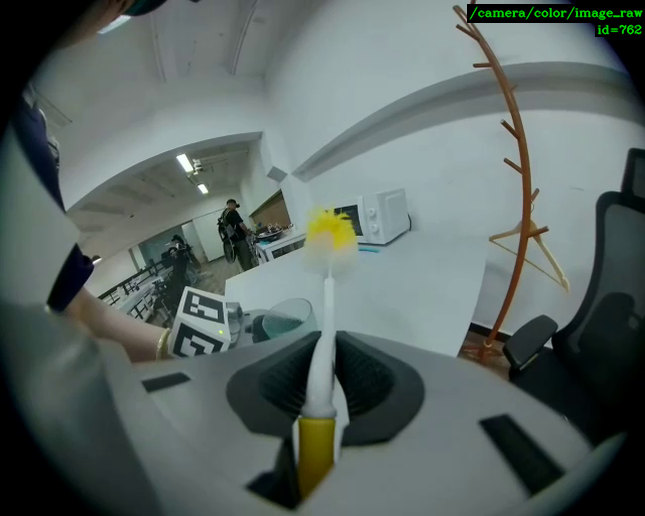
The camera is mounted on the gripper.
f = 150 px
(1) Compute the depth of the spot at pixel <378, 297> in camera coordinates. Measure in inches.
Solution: ~15.2 inches
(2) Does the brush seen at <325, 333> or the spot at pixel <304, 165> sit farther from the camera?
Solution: the spot at pixel <304, 165>
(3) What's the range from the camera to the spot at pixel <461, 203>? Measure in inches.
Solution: ~24.5 inches
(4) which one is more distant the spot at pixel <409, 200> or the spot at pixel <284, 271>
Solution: the spot at pixel <409, 200>
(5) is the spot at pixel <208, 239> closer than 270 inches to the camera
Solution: yes
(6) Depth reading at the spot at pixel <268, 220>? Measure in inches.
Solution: ~155.5 inches
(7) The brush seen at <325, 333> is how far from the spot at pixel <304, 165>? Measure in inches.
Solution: ~70.8 inches
